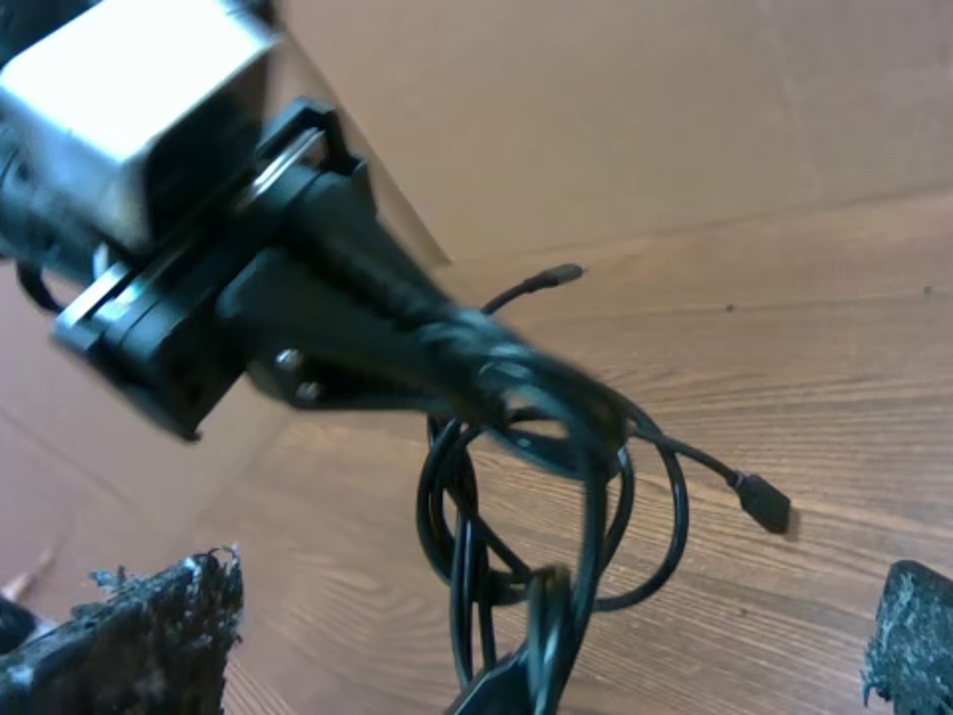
What forward advance puts the fingertips level with the small plug near (775, 519)?
Approx. 284 mm
Could you work out how far sideways the hand has to go to line up with the small plug near (775, 519)?
140 mm right
